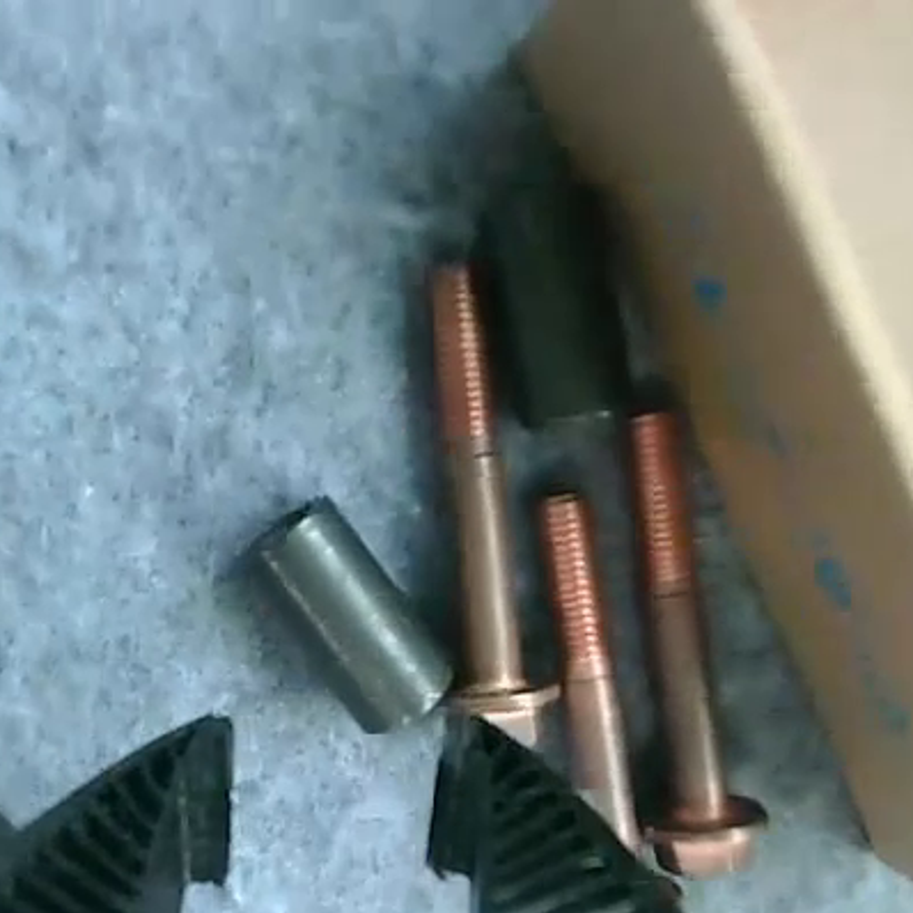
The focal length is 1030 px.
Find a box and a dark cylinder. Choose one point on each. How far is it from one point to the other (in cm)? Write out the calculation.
Box: pixel (804, 159), depth ≈ 11.6 cm
Dark cylinder: pixel (381, 659), depth ≈ 15.3 cm
Difference across the image ≈ 7.5 cm
Depth difference = 15.3 − 11.6 = 3.7 cm
Straight-line distance = √(difference across the image² + depth difference²) = √(7.5² + 3.7²) = 8.4 cm
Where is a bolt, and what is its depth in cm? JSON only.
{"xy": [707, 831], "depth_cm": 16.0}
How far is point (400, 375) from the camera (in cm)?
16.5
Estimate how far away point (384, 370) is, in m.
0.17
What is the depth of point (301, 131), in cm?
16.1
